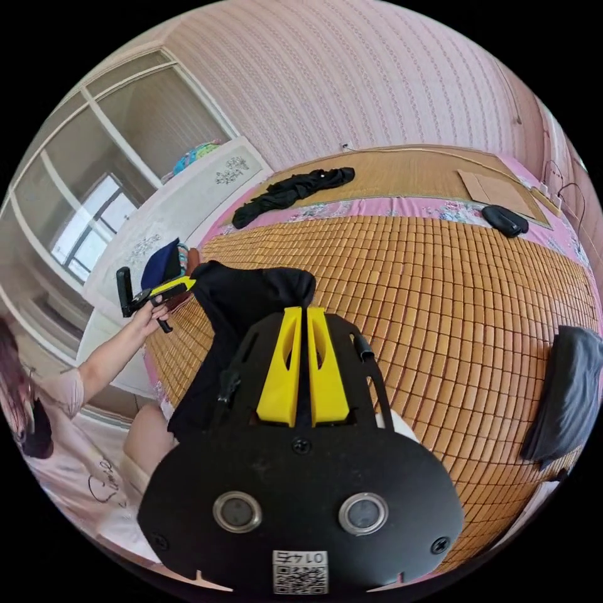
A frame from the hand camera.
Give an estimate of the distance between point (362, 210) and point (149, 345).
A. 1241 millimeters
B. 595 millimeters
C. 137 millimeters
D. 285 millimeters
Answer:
A
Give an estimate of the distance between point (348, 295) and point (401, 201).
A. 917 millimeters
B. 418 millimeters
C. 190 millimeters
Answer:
B
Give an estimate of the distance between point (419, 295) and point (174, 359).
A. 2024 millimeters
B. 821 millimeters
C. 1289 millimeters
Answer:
B
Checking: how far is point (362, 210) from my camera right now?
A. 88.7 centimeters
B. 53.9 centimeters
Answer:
B
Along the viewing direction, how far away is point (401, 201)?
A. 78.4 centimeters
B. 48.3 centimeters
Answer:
B
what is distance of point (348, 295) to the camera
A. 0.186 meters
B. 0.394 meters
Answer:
B
